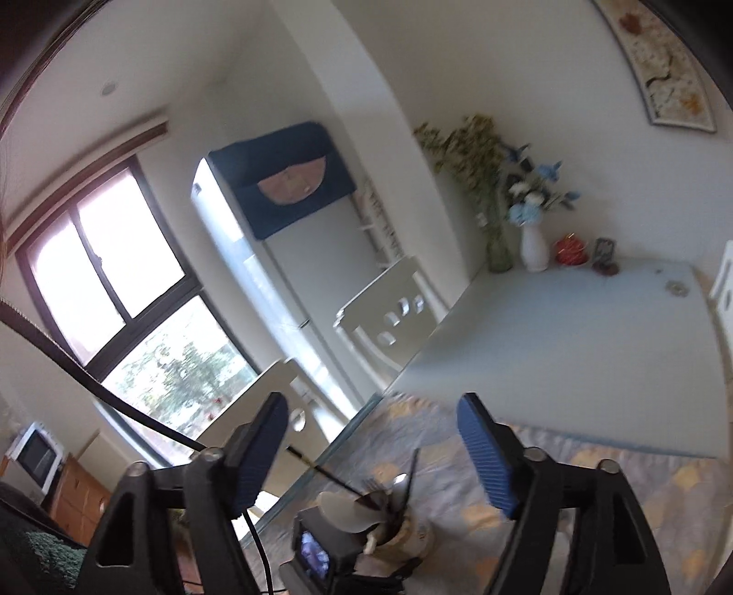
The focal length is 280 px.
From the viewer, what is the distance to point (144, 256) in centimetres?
123.7

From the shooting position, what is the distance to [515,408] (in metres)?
0.454

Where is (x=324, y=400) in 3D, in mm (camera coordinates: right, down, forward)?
(-112, 195, 700)

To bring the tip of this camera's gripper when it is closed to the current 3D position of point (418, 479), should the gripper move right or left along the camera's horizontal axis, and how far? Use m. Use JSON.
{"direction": "right", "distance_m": 0.083}

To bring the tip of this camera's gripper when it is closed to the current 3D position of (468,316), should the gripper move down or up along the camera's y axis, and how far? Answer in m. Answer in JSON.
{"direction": "up", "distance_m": 0.057}

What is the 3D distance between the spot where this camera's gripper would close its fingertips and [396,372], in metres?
0.680

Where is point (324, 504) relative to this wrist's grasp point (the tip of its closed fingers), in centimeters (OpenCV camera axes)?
(-5.1, 16.9, 14.3)

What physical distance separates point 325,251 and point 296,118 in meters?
0.722

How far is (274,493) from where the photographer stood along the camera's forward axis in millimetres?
596

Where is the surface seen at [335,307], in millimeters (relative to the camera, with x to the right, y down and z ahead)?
(-146, -76, 1249)

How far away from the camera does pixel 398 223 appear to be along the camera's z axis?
37.56 inches

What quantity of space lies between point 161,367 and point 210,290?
22.50 inches

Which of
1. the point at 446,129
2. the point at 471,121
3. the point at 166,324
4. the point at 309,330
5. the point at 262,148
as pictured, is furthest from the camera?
the point at 166,324

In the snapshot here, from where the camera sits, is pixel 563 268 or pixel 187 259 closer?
pixel 563 268

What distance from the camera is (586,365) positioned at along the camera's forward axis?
438 millimetres

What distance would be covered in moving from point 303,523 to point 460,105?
1046 millimetres

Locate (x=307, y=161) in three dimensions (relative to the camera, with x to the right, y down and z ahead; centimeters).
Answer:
(-25.5, -68.0, 101.7)

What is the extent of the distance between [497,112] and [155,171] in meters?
1.758

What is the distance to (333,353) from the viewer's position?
1269 mm

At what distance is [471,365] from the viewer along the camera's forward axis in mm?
603

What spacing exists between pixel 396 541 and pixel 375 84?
102.6 centimetres

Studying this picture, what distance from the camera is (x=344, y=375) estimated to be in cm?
131.9

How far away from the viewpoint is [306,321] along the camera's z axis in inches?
46.47

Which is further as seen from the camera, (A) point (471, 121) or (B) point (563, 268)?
(B) point (563, 268)

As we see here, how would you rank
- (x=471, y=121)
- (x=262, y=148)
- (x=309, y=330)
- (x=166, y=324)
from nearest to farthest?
(x=471, y=121), (x=262, y=148), (x=309, y=330), (x=166, y=324)

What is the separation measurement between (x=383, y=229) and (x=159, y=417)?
5.573 feet
